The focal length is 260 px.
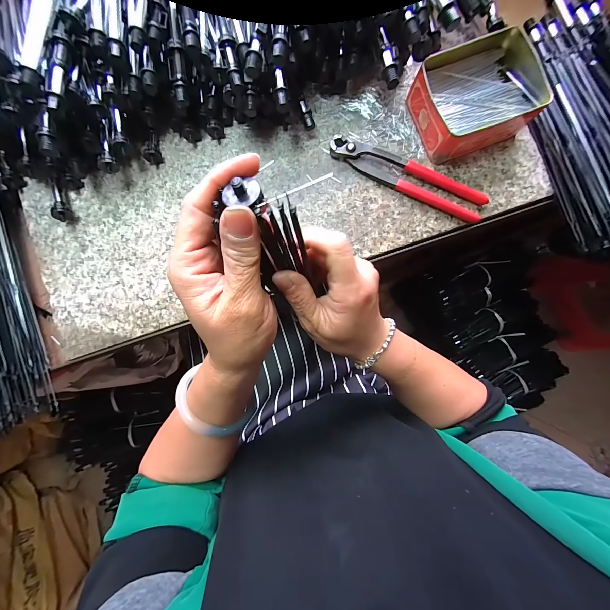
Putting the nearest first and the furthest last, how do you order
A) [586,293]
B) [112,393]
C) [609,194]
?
[609,194], [112,393], [586,293]

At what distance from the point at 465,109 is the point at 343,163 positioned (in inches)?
5.76

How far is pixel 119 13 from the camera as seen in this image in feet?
0.825

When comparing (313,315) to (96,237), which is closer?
(313,315)

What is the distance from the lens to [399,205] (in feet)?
1.048

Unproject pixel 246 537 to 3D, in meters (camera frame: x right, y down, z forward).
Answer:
(-0.041, 0.160, 0.179)

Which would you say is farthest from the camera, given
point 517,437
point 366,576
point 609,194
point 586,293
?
point 586,293

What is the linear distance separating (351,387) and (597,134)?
43.3 centimetres

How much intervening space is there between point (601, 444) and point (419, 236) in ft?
5.114

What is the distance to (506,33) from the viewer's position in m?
0.285

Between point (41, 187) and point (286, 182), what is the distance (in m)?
0.312

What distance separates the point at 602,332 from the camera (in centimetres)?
106.3

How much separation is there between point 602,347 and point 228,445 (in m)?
1.560

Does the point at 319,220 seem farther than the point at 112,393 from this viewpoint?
No

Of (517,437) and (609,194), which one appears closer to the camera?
(517,437)

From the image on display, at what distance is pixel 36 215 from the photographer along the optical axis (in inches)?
12.88

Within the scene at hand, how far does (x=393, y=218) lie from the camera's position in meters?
0.318

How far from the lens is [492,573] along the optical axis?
0.489 feet

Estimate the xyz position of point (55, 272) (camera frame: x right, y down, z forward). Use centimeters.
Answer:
(-31.1, -4.0, 32.2)

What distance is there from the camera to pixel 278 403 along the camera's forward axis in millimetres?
389

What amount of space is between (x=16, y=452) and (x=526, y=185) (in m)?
1.589

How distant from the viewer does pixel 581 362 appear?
1162 millimetres

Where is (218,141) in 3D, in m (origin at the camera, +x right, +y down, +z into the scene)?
(-0.110, -0.206, 0.328)
